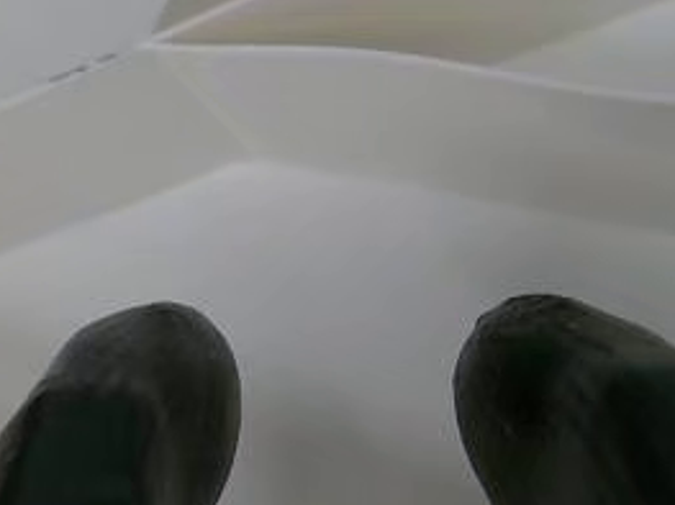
Question: What's the range from the camera to the spot at (116,329), in mm? A rough figure will do. Just the number.
Answer: 92

Question: I need to know which is nearer the camera, the spot at (666,467) or the spot at (555,193).
Answer: spot at (666,467)

Question: Estimate how far from the lens the spot at (558,229) is. Give it in mm. A rough figure will do. Just the number.
Answer: 139

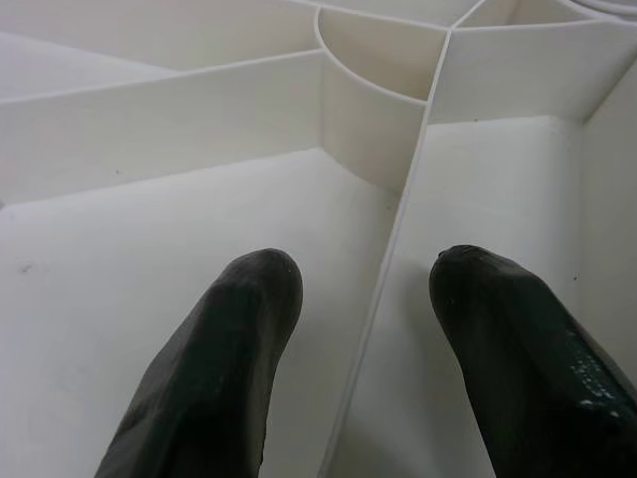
Question: What's the range from the camera to the spot at (627,4), in mm? A rough figure will do. Just the number.
Answer: 120

Question: I need to know which is nearer the camera, the spot at (468,63) or the spot at (160,193).
Answer: spot at (468,63)

Question: Estimate how far from the lens the spot at (529,46) is. Give it in mm. A rough figure will do. Just the number.
Answer: 126

